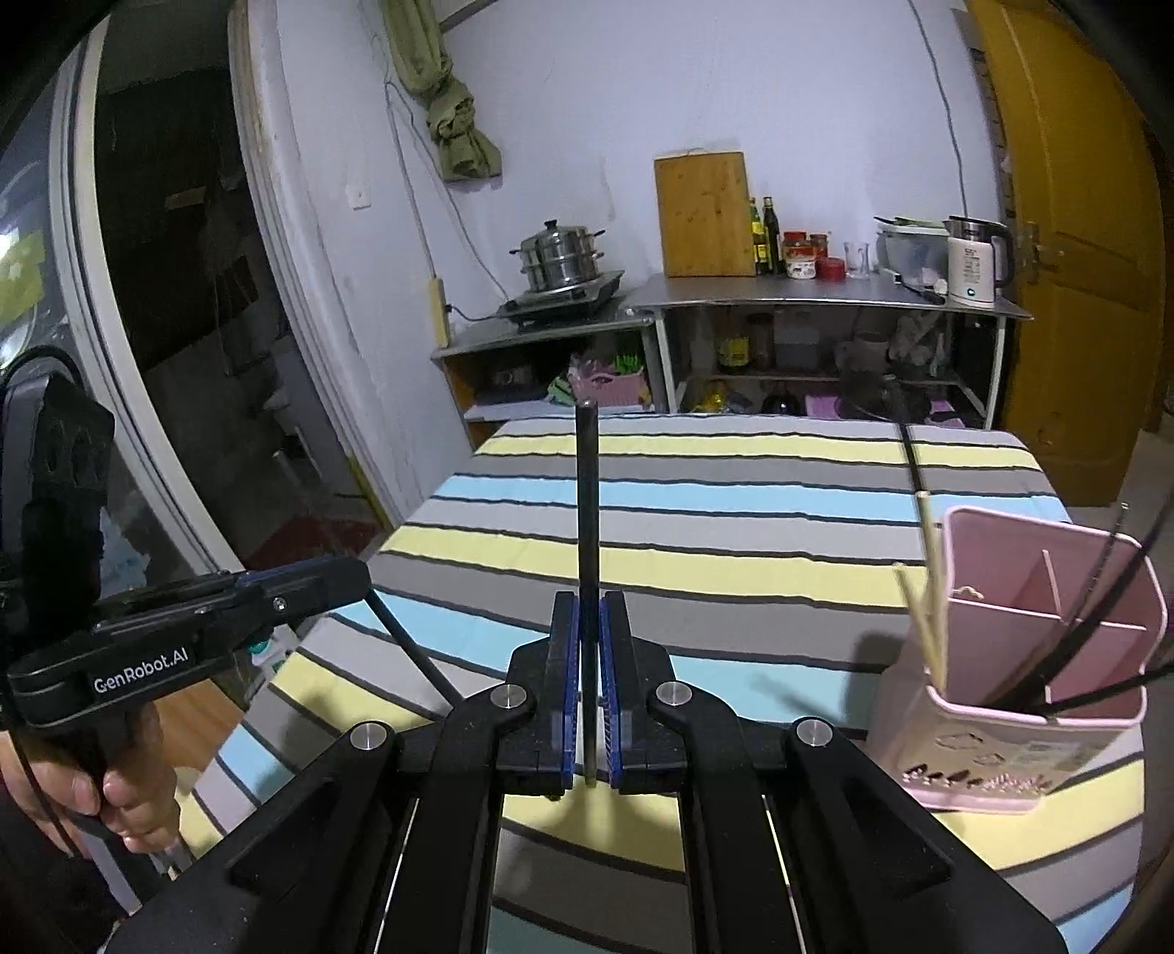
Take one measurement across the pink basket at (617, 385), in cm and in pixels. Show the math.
Real span ≈ 22.2 cm
Edges: (573, 392), (647, 388)
Span in pixels = sqrt((647 - 573)^2 + (392 - 388)^2) = 74 px
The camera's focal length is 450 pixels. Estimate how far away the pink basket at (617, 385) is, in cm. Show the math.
Depth = focal length * real span / span in pixels = 450 * 22.2 / 74 = 135.0 cm
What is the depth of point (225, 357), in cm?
223.0
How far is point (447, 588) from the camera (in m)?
0.412
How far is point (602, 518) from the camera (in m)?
0.451
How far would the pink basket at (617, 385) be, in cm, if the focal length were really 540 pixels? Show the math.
Depth = focal length * real span / span in pixels = 540 * 22.2 / 74 = 162.0 cm
